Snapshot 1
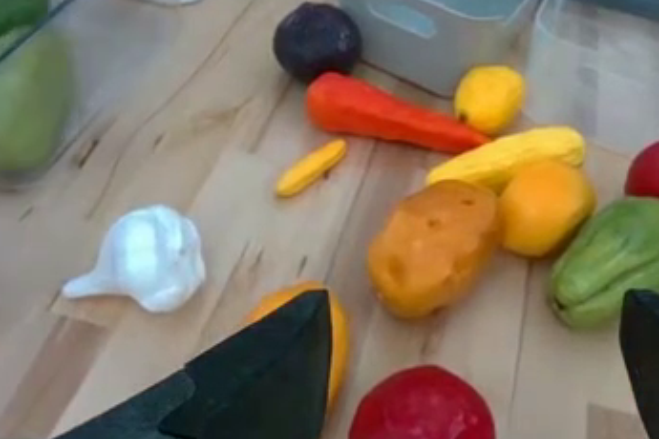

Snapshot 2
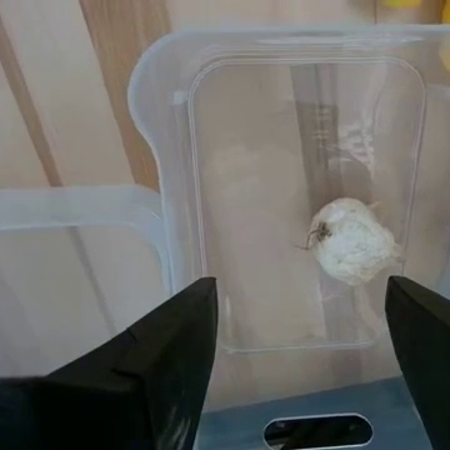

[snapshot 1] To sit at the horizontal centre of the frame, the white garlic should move right.
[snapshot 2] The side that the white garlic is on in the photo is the right.
